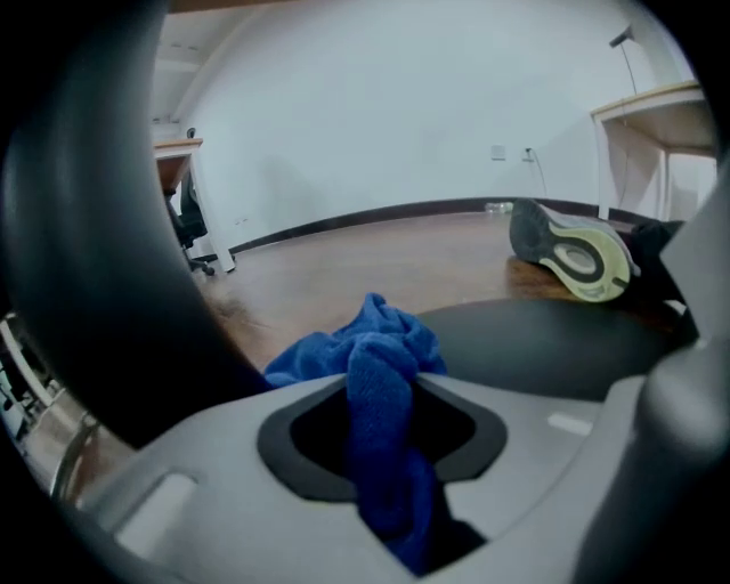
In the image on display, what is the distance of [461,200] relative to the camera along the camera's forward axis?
980 mm

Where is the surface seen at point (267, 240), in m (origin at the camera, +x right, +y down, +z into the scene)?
(-1.004, -0.497, 1.466)

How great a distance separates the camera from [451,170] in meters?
0.894

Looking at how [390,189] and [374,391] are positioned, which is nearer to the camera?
[374,391]

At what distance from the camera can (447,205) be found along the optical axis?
1.022 metres

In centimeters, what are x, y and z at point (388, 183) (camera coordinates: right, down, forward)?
(10.7, -72.2, 102.7)

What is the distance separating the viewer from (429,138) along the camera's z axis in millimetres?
813

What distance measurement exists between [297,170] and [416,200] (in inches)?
36.00

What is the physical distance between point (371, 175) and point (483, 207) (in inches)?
30.50

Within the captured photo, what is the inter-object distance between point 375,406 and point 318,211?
1.401 m

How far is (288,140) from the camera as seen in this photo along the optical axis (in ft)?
3.128

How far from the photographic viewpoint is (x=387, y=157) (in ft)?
3.066

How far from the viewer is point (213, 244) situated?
26.95 inches

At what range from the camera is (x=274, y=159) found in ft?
3.437

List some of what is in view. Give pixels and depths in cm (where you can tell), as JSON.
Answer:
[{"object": "wooden floor", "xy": [378, 258]}, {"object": "cloth", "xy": [371, 343], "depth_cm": 9.6}]

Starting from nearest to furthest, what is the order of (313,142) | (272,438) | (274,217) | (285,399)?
1. (272,438)
2. (285,399)
3. (313,142)
4. (274,217)

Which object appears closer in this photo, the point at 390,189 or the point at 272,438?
the point at 272,438

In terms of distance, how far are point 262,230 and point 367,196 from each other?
3.504ft
